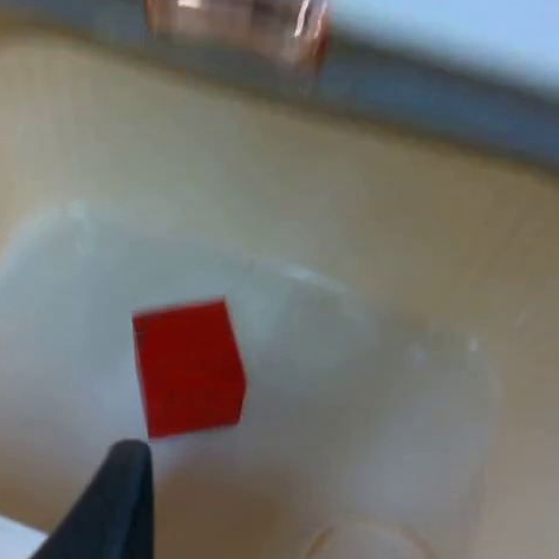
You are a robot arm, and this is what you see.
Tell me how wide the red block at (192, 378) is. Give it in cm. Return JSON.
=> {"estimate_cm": 4.9}
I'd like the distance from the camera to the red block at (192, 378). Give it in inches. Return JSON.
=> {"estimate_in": 13.6}
